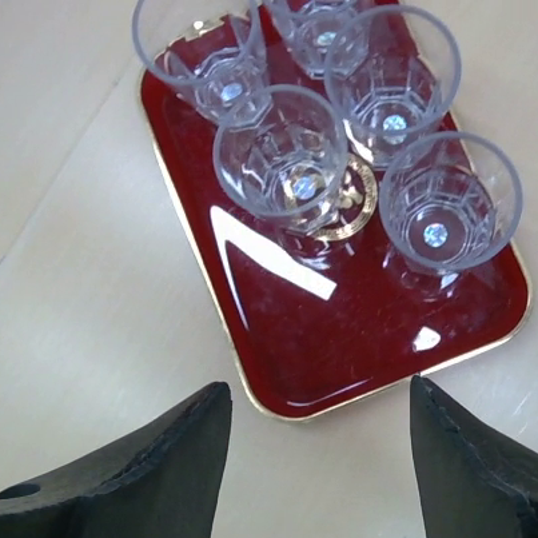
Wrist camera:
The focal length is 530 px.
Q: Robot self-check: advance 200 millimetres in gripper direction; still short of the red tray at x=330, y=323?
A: Nope.
